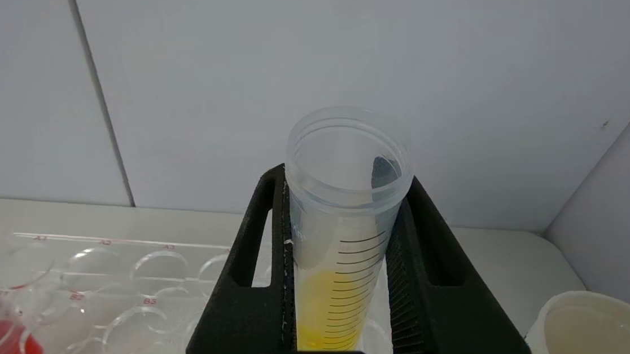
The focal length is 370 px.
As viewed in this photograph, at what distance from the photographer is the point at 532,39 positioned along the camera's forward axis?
24.8 centimetres

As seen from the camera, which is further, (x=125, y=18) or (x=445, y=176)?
(x=445, y=176)

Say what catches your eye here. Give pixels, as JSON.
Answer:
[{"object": "clear graduated test tube", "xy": [336, 298]}]

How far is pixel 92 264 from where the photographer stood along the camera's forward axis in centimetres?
27.7

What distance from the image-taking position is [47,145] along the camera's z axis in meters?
0.286

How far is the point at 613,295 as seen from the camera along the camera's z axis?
291mm

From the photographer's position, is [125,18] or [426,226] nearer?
[426,226]

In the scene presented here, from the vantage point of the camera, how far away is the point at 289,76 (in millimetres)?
257

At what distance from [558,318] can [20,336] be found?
282mm

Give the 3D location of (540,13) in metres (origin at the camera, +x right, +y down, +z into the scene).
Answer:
(0.143, -0.103, 0.238)

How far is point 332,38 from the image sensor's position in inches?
9.55

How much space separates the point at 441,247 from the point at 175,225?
27.4 cm

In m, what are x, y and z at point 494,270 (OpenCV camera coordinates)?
(0.160, 0.083, 0.326)

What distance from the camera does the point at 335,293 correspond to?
0.119 meters

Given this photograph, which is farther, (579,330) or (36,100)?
(36,100)

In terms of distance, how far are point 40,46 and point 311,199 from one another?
0.807ft

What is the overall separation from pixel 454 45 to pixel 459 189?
133mm

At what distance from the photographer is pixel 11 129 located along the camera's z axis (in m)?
0.275
